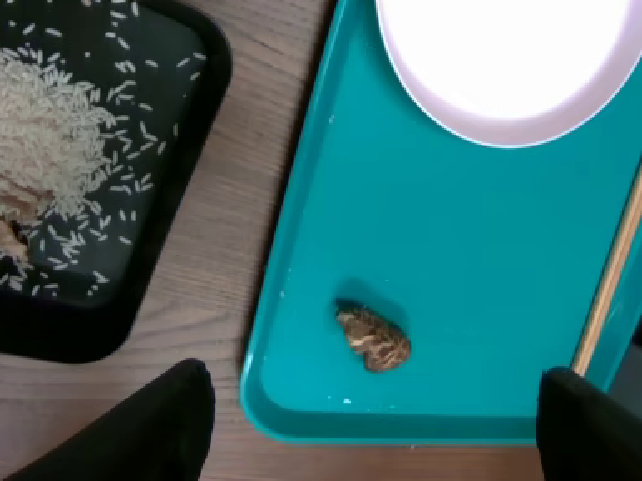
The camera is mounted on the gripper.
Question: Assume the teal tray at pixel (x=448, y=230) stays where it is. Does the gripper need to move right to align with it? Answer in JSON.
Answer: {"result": true}

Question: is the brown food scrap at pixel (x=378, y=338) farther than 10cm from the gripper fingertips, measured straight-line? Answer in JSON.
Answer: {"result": true}

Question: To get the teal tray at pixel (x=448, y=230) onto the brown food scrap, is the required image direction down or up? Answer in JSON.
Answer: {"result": "down"}

